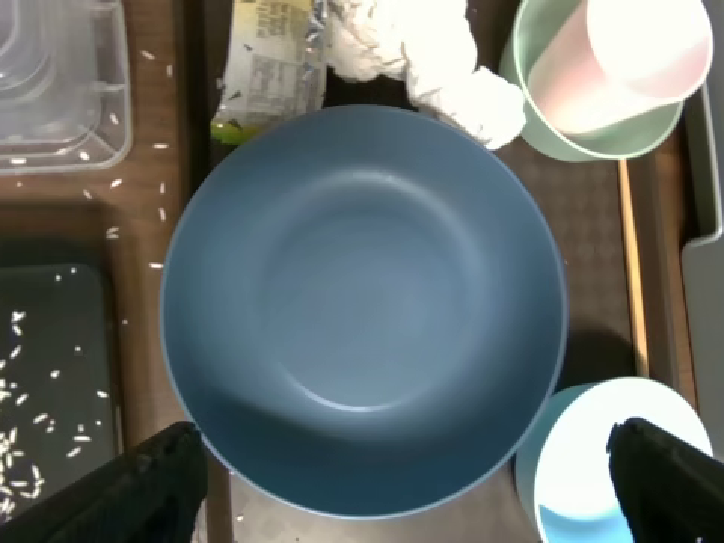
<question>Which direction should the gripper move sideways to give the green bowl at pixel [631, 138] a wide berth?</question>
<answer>Left.</answer>
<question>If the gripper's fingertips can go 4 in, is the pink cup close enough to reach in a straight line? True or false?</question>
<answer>False.</answer>
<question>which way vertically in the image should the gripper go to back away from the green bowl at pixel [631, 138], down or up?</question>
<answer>Down.</answer>
